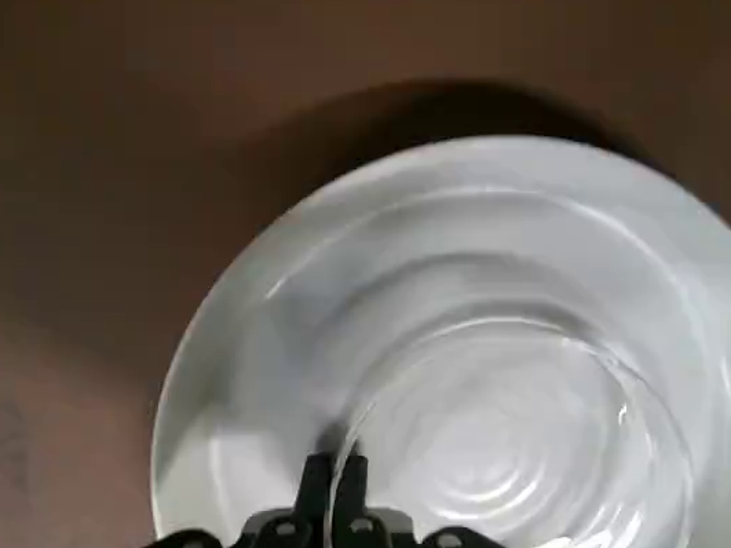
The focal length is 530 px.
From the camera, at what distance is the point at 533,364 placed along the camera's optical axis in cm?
15.8

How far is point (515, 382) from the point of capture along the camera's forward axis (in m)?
0.159

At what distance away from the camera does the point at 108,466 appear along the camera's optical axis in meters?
0.153

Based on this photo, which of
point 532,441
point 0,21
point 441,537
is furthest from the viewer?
point 532,441

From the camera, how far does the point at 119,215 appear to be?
0.469 ft

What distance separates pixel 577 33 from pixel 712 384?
0.368 ft

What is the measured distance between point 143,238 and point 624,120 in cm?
13.8

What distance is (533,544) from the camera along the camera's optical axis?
169 mm

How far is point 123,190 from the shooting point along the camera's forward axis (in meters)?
0.142

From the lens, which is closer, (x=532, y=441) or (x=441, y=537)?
(x=441, y=537)

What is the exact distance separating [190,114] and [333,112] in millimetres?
37

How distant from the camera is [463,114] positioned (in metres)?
0.147

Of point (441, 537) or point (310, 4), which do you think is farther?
point (310, 4)

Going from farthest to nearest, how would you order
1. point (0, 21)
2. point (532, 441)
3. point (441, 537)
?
point (532, 441) → point (0, 21) → point (441, 537)

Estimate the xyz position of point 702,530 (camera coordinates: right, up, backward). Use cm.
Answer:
(10.8, -8.3, -16.6)

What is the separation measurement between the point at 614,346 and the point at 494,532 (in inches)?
2.76

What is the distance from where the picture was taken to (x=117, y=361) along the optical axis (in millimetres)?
149

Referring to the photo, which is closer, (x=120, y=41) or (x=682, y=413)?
(x=120, y=41)

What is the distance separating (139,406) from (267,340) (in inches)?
1.67

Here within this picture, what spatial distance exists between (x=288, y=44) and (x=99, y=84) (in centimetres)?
4.9

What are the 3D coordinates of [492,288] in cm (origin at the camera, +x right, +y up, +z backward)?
(3.6, -0.4, -15.3)

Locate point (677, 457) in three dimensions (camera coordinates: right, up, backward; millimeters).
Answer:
(101, -59, -168)

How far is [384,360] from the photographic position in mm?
154
